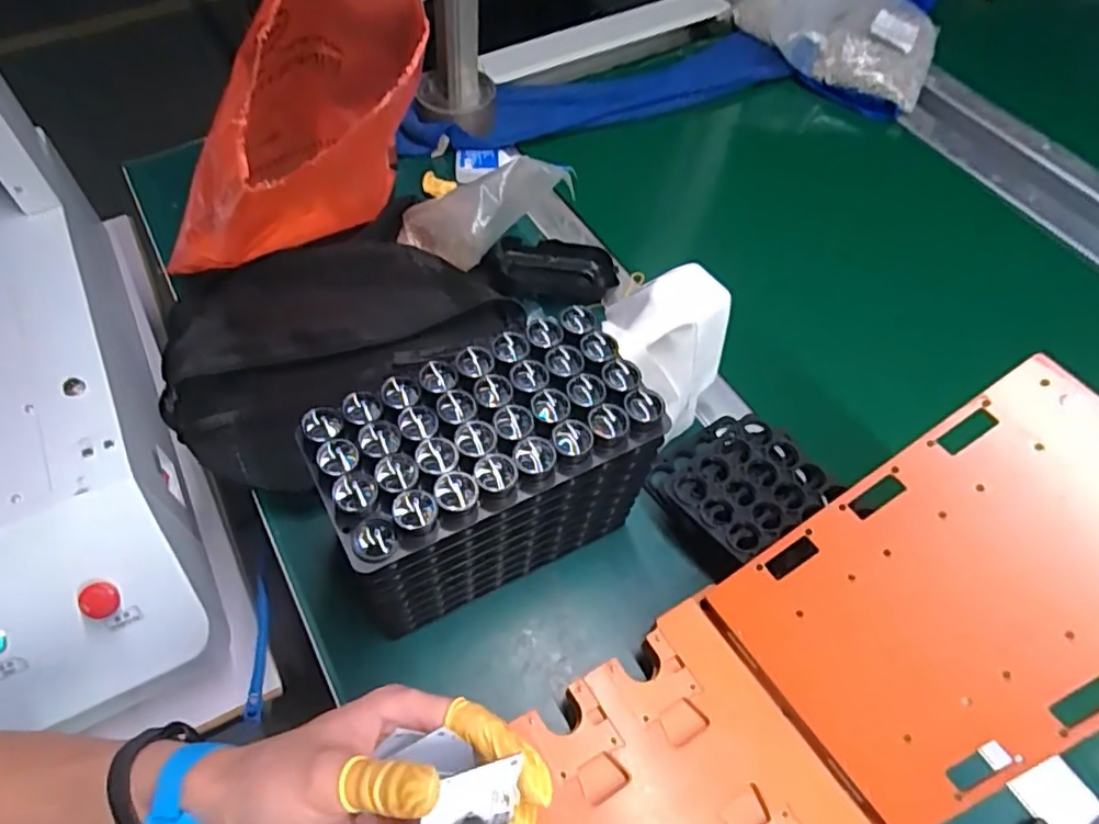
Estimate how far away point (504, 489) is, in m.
0.37
